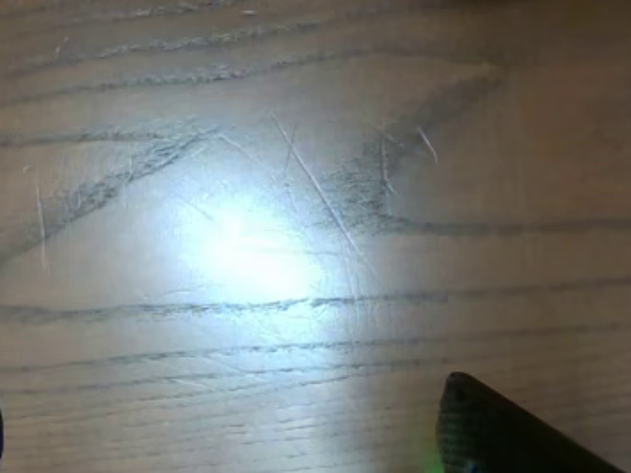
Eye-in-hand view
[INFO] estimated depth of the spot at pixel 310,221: 18 cm
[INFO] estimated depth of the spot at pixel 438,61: 16 cm
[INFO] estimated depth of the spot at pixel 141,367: 21 cm
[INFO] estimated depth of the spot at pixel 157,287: 19 cm
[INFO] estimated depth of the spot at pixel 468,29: 16 cm
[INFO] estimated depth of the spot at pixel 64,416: 22 cm
